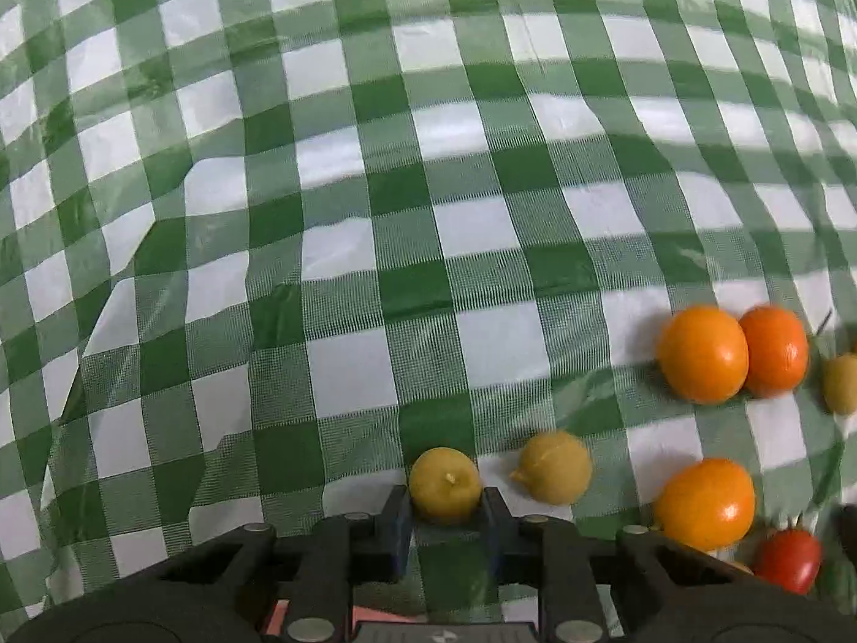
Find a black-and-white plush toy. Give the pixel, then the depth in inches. Can't see any black-and-white plush toy
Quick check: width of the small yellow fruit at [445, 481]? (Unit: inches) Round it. 1 in
